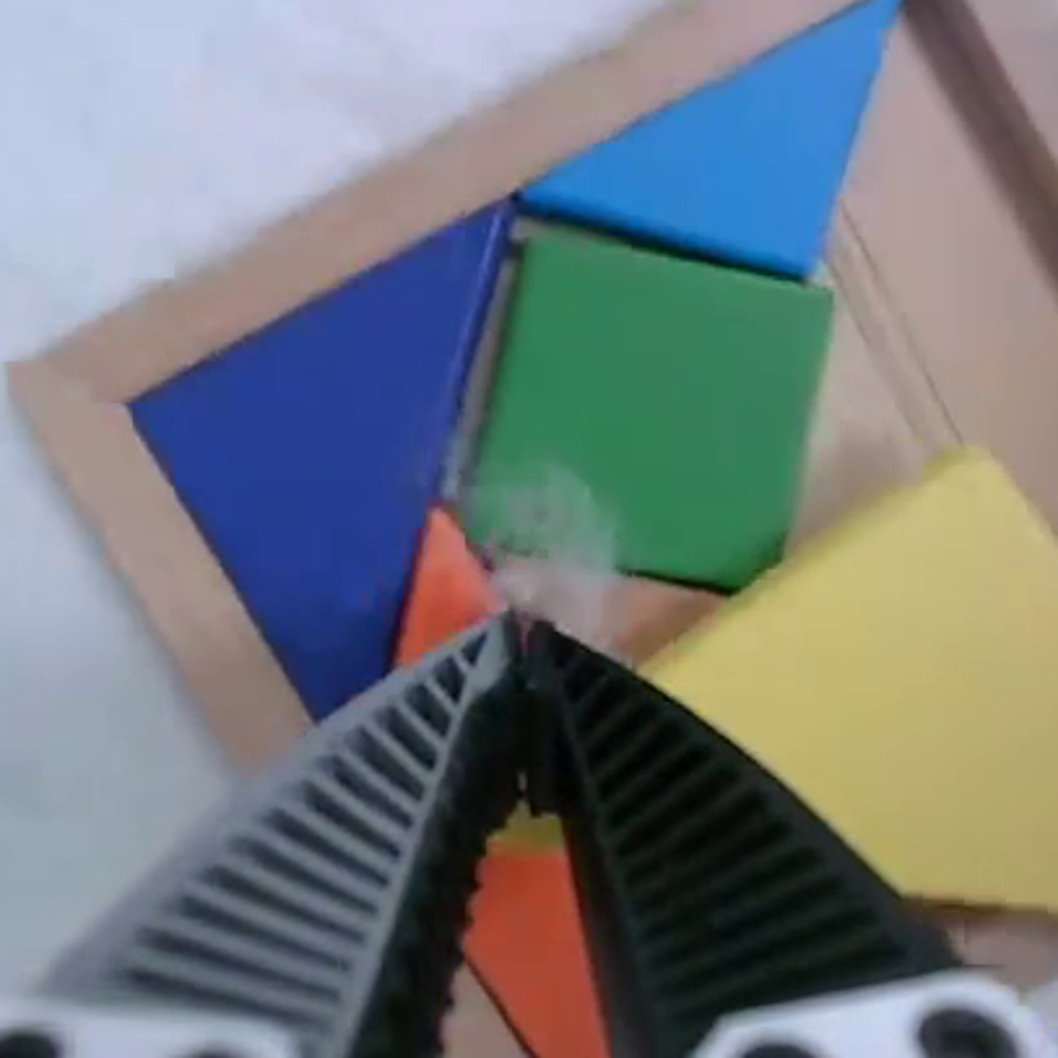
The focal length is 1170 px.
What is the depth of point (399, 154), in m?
0.137
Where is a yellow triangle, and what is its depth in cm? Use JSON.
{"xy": [929, 671], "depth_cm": 12.6}
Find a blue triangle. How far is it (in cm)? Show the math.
Location: (731, 172)
Endpoints: (707, 87), (808, 274)
Span in pixels = sqrt((808 - 707)^2 + (274 - 87)^2) = 213 px
Actual span: about 2.4 cm
Distance from the camera = focal length * actual span / span in pixels = 1170 * 2.4 / 213 = 13.2 cm
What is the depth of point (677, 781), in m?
0.103
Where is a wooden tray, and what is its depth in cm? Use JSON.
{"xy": [1033, 315], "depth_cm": 13.8}
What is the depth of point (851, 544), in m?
0.125
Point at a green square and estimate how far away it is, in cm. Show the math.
Location: (656, 373)
Endpoints: (496, 379), (805, 438)
Span in pixels = sqrt((805 - 496)^2 + (438 - 379)^2) = 315 px
Actual span: about 3.5 cm
Distance from the camera = focal length * actual span / span in pixels = 1170 * 3.5 / 315 = 13.0 cm
